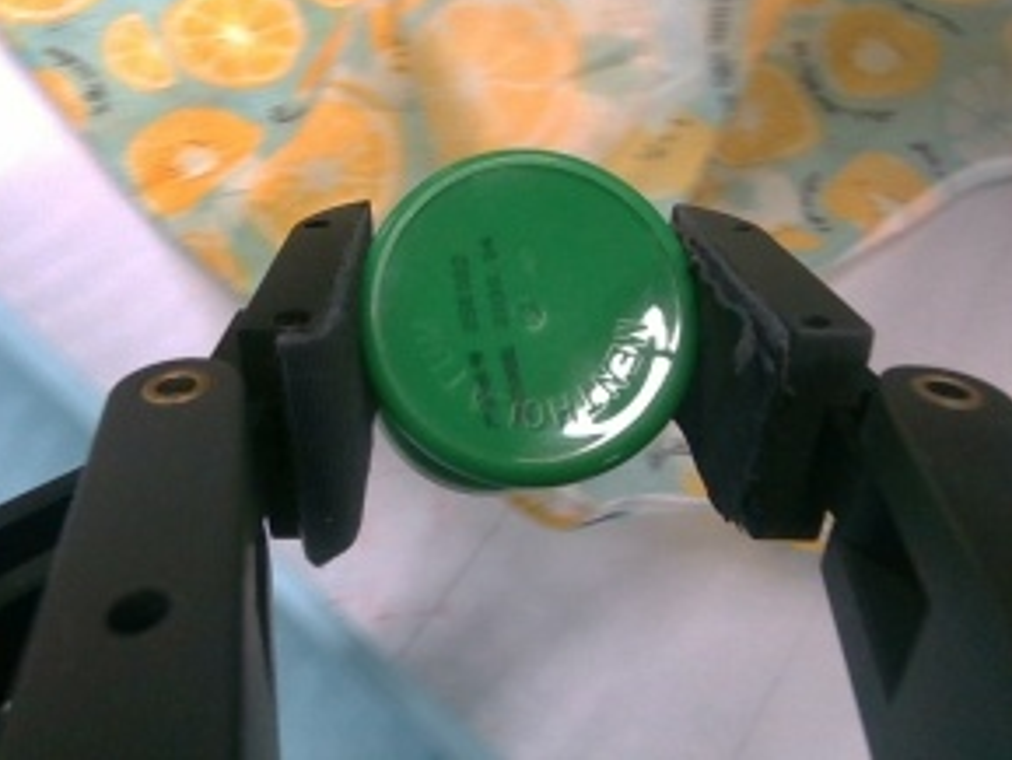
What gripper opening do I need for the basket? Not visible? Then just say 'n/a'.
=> n/a
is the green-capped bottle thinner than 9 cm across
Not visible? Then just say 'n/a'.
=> yes
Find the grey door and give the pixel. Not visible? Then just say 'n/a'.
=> n/a
